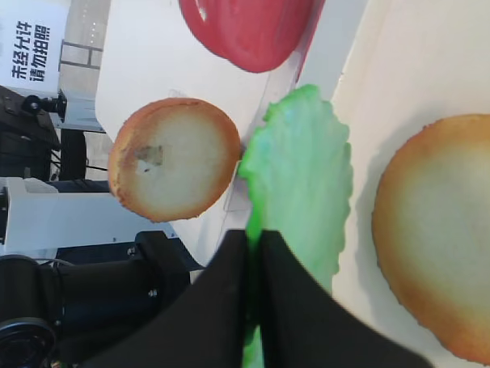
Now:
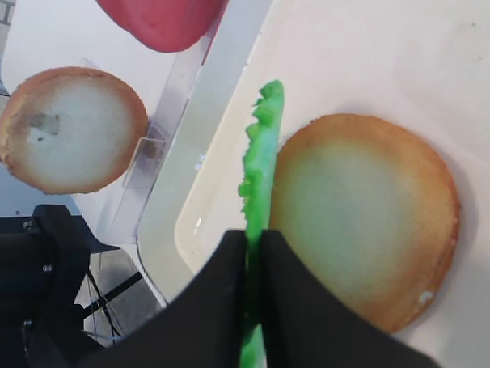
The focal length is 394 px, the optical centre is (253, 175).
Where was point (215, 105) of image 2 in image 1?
hidden
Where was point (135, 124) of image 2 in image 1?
[229, 148]
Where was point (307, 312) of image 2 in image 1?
on the gripper
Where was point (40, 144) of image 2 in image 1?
[147, 175]
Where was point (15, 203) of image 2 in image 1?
[112, 230]
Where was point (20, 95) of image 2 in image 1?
[128, 130]
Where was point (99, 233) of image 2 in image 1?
[197, 255]
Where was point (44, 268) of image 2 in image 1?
[150, 294]
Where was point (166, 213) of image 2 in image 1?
hidden
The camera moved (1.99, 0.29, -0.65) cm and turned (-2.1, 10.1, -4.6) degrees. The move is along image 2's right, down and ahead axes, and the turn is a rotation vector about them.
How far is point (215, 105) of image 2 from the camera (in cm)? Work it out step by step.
Same point in image 1: hidden, so can't triangulate
Estimated depth ≈ 25.1 cm
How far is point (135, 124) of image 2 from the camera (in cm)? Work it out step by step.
Same point in image 1: (229, 148)
Lens distortion: small
With the camera's turn undone = (229, 148) rotated by (2.1, -10.1, 4.6) degrees = (161, 128)
Parallax in x = 161 − 135 = 26 px
Pixels from centre = 161 − 253 = -92 px
Depth = (focal length × move right − pixels from centre × move ahead) ÷ parallax = (394 × 1.99 − (-92) × (-0.65)) ÷ 26 = (784.06 − 59.8) ÷ 26 = 724.26 ÷ 26 = 27.9 cm
